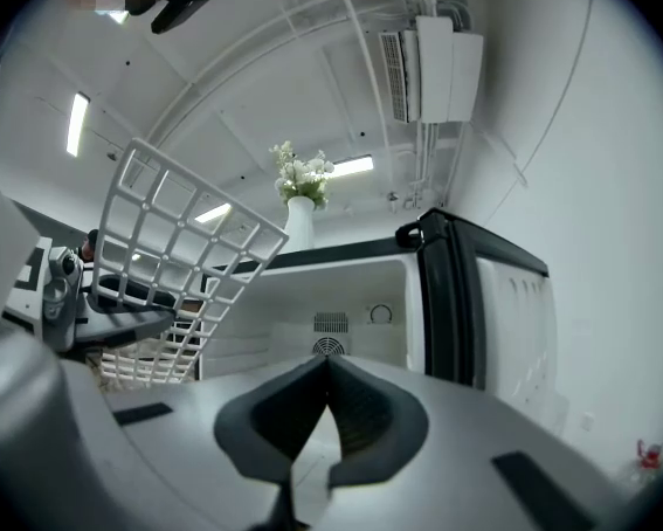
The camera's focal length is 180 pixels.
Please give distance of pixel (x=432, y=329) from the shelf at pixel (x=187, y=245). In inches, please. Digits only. 198.2
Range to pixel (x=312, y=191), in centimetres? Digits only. 47.5
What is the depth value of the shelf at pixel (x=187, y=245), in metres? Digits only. 3.593
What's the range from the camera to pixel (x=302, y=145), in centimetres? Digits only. 225.1
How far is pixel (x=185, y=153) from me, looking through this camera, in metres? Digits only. 2.060
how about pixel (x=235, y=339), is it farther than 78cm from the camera nope
